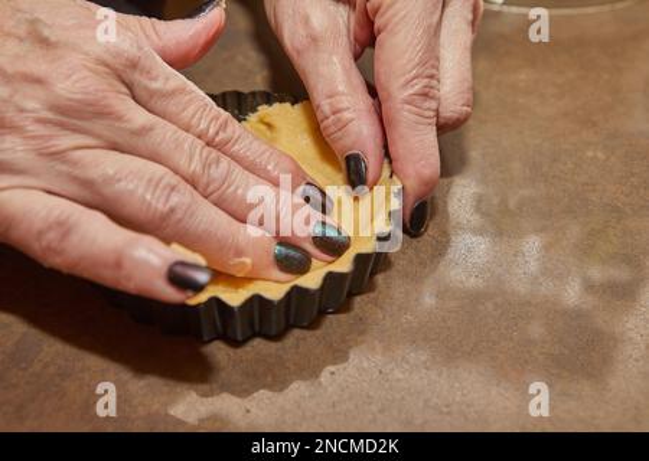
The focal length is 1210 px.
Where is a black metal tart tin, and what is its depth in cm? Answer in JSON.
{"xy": [257, 304], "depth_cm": 36.9}
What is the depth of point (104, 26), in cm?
38.4
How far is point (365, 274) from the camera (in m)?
0.389
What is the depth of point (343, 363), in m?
0.374
